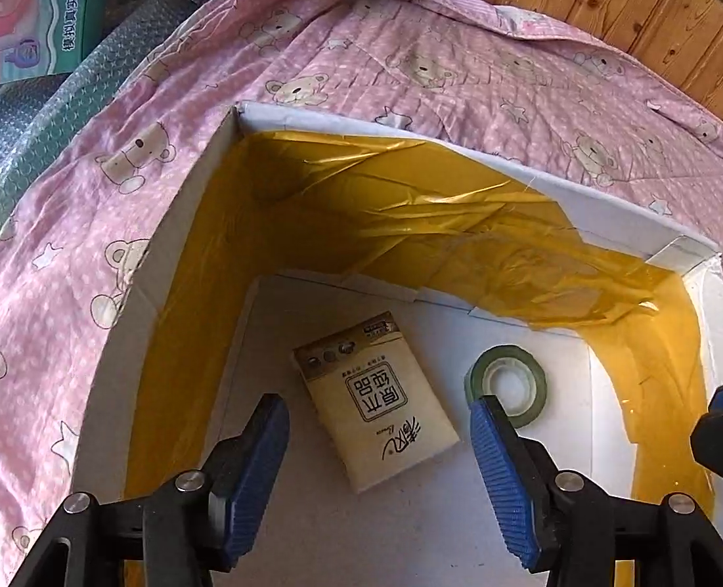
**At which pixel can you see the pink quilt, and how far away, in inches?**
(445, 70), 13.0 inches

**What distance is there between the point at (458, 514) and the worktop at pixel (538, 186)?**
I don't see the worktop anywhere in the frame.

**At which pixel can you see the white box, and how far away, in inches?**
(169, 274), 4.5 inches

